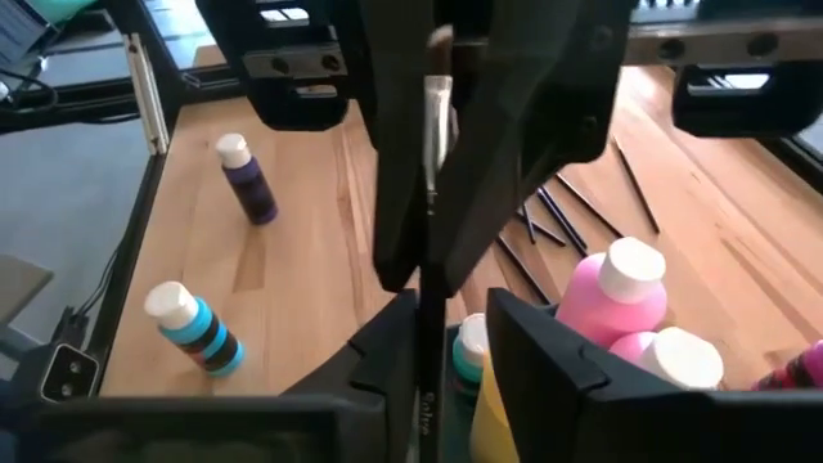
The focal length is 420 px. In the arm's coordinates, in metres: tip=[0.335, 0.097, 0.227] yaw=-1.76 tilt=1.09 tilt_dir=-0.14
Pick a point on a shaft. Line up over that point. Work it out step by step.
Shaft: at (437, 108)
Spot straight below the gripper: (460, 301)
Gap right in the picture ≈ -0.002 m
Gap up in the picture ≈ 0.023 m
Picture right, in the arm's axes = (cos(yaw), sin(yaw)) = (cos(-1.76), sin(-1.76)) = (-0.188, -0.982)
Picture up, in the arm's axes = (-sin(yaw), cos(yaw)) = (0.982, -0.188)
Move = gap right × picture right + gap up × picture up = -0.002 × (-0.188, -0.982) + 0.023 × (0.982, -0.188) = (0.023, -0.002) m
Target = tip + move = (0.335, 0.097) + (0.023, -0.002) = (0.358, 0.095) m
Length of the move = √(0.023² + (-0.002)²) = 0.023 m
Lined up before the move (within 0.02 m)? 0.023 ≥ 0.02, so no
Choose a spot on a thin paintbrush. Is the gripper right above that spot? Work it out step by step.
Thin paintbrush: at (431, 373)
Spot straight below the gripper: (460, 301)
Gap right in the picture ≈ -0.008 m
Gap up in the picture ≈ -0.021 m
Picture right, in the arm's axes = (cos(yaw), sin(yaw)) = (cos(-1.76), sin(-1.76)) = (-0.188, -0.982)
Picture up, in the arm's axes = (-sin(yaw), cos(yaw)) = (0.982, -0.188)
Move = gap right × picture right + gap up × picture up = -0.008 × (-0.188, -0.982) + (-0.021) × (0.982, -0.188) = (-0.019, 0.012) m
Target = tip + move = (0.335, 0.097) + (-0.019, 0.012) = (0.316, 0.109) m
Length of the move = √((-0.019)² + 0.012²) = 0.022 m
Lined up (within 0.02 m)? 0.022 ≥ 0.02, so no
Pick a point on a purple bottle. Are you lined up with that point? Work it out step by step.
Purple bottle: at (251, 181)
Spot straight below the gripper: (460, 301)
Gap right in the picture ≈ -0.196 m
Gap up in the picture ≈ 0.251 m
Picture right, in the arm's axes = (cos(yaw), sin(yaw)) = (cos(-1.76), sin(-1.76)) = (-0.188, -0.982)
Picture up, in the arm's axes = (-sin(yaw), cos(yaw)) = (0.982, -0.188)
Move = gap right × picture right + gap up × picture up = -0.196 × (-0.188, -0.982) + 0.251 × (0.982, -0.188) = (0.283, 0.145) m
Target = tip + move = (0.335, 0.097) + (0.283, 0.145) = (0.618, 0.242) m
Length of the move = √(0.283² + 0.145²) = 0.318 m
Lined up (within 0.02 m)? 0.318 ≥ 0.02, so no
